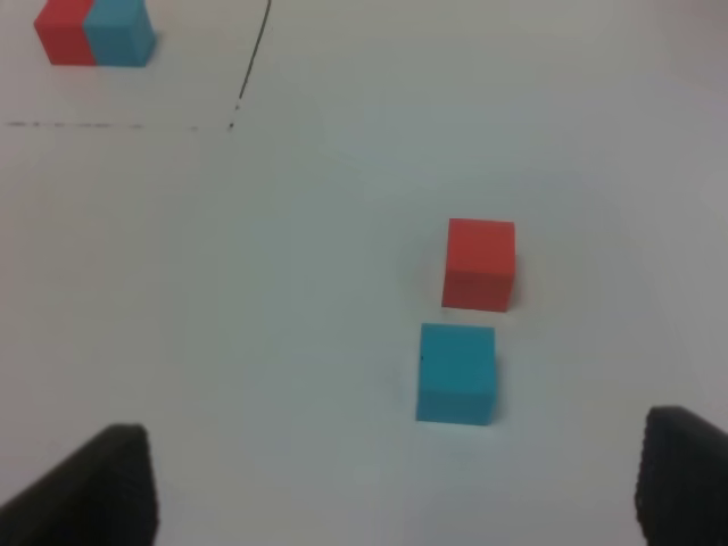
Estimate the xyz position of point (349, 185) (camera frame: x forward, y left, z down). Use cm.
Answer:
(48.6, 0.8, -6.5)

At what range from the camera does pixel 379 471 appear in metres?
0.350

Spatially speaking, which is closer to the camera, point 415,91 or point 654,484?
point 654,484

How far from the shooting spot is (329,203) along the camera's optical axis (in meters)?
0.476

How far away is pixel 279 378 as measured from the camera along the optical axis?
15.22 inches

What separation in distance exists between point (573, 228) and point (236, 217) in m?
0.227

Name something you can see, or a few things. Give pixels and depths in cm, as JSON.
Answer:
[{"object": "red cube", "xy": [478, 262], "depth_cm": 38.6}]

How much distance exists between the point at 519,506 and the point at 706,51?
1.454 feet

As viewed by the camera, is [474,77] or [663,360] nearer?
[663,360]

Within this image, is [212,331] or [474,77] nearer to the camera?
[212,331]

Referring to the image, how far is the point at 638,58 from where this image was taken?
1.891 feet

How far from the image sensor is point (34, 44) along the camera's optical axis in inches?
24.01

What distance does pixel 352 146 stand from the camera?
51.4cm

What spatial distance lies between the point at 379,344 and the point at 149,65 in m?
0.344

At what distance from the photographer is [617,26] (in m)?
0.609

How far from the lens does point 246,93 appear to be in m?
0.558

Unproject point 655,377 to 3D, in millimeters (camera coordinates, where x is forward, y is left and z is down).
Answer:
(382, -163, 55)

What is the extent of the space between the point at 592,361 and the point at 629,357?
0.85 inches
